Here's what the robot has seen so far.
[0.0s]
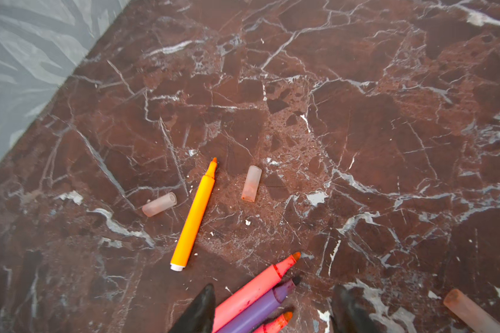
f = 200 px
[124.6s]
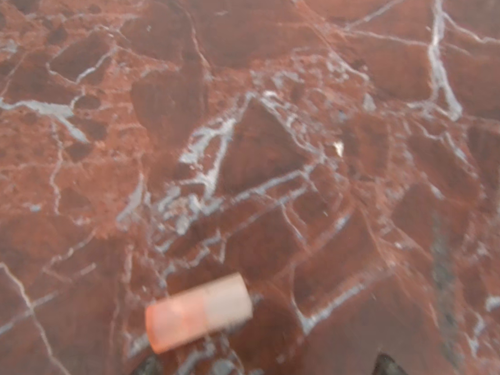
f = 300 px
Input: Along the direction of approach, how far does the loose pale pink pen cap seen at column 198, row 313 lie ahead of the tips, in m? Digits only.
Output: 0.02
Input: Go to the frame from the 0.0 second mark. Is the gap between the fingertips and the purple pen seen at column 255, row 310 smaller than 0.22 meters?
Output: Yes
